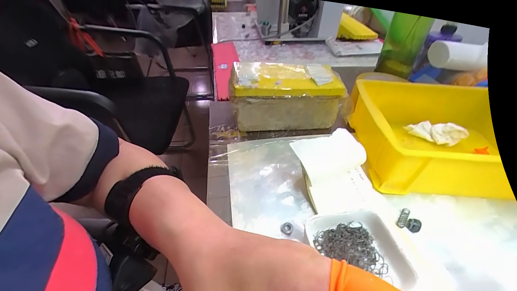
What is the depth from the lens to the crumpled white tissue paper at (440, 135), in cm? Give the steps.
Opposite edges: (404, 128), (469, 134)
True size across the view ≈ 10.3 cm
Size in pixels = √((469 − 404)² + (134 − 128)²) = 65 px
Focal length ≈ 230 px
Distance = focal length × true size ÷ size in pixels = 230 × 10.3 ÷ 65 = 36.4 cm
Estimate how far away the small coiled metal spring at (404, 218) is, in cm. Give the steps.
Opposite edges: (407, 208), (399, 227)
True size across the view ≈ 2.4 cm
Size in pixels = √((407 − 399)² + (227 − 208)²) = 21 px
Distance = focal length × true size ÷ size in pixels = 230 × 2.4 ÷ 21 = 26.3 cm
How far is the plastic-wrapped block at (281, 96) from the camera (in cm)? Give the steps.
Opposite edges: (228, 95), (347, 95)
True size across the view ≈ 18.9 cm
Size in pixels = 347 − 228 = 119 px
Distance = focal length × true size ÷ size in pixels = 230 × 18.9 ÷ 119 = 36.5 cm
